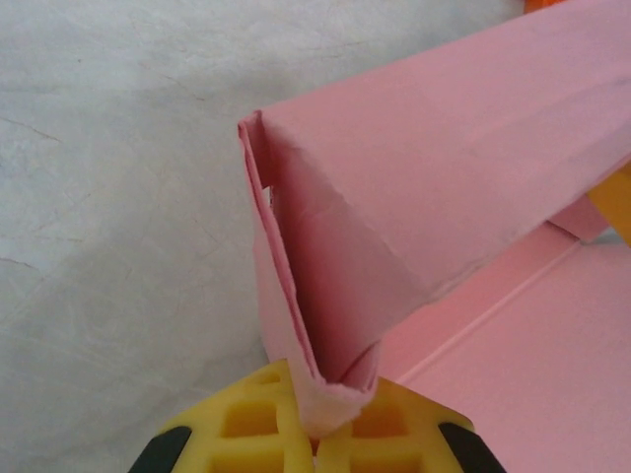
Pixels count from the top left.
Is the surface at (115, 424) nearer to the point the photo was taken from than the paper box at (444, 168)?
a: No b: Yes
a: No

Find the depth of the surface at (560, 169).
a: 145mm b: 41mm c: 21mm d: 77mm
d: 77mm

quick q: the surface at (46, 64) under 100mm from the cam?
a: No b: Yes
a: No

what depth is the surface at (563, 376) at
a: 79mm b: 155mm
b: 155mm

Camera-to-surface at (609, 413) range?
a: 149mm b: 286mm
a: 149mm

